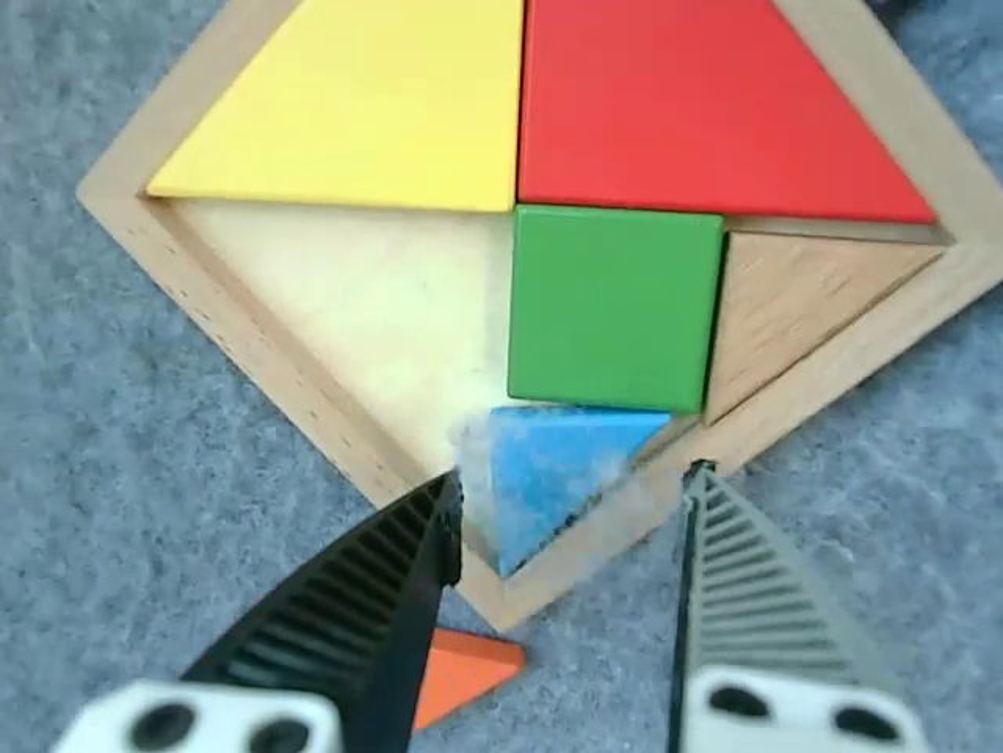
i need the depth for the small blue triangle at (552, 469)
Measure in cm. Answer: 12.7 centimetres
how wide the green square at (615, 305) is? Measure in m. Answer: 0.035 metres
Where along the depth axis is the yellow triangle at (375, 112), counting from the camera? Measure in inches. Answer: 4.7 inches
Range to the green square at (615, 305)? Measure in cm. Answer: 12.3 centimetres
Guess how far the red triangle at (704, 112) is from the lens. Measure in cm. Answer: 11.2 centimetres
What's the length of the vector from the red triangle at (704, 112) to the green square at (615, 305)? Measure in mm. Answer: 33 millimetres
